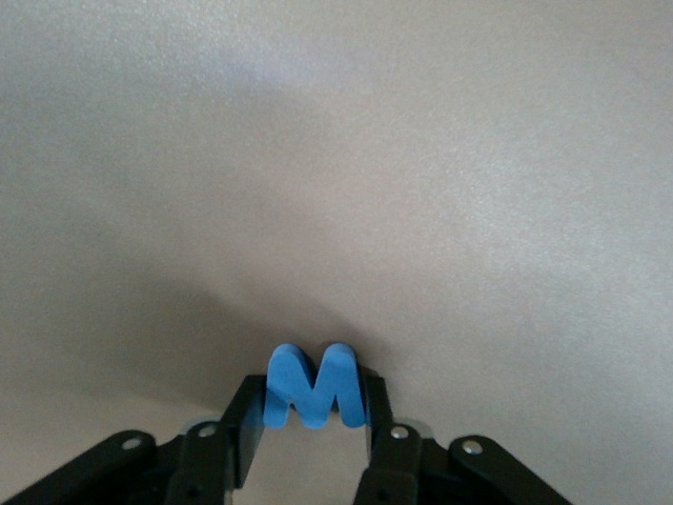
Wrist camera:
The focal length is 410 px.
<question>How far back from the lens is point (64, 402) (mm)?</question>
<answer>It's 154 millimetres away.</answer>
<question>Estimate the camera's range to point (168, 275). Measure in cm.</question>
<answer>The camera is 14.4 centimetres from point (168, 275).</answer>
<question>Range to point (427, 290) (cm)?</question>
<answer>The camera is 14.8 centimetres from point (427, 290).</answer>
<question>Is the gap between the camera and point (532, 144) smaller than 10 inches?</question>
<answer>Yes.</answer>
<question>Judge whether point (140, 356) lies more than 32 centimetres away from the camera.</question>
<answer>No.</answer>
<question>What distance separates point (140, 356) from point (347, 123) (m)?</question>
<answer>About 0.113 metres apart.</answer>
